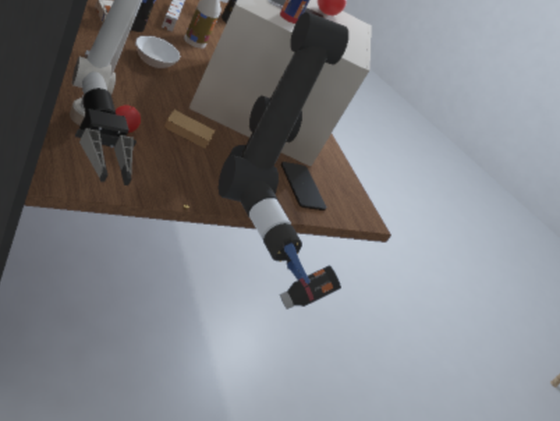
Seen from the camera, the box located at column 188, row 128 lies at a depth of 1.57 meters.
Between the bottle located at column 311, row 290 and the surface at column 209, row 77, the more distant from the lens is the surface at column 209, row 77.
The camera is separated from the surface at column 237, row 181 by 1.28 meters.
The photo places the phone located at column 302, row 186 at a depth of 1.64 meters.
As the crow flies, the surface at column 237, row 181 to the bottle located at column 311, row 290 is 0.26 meters.
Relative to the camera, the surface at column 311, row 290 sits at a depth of 1.18 meters.
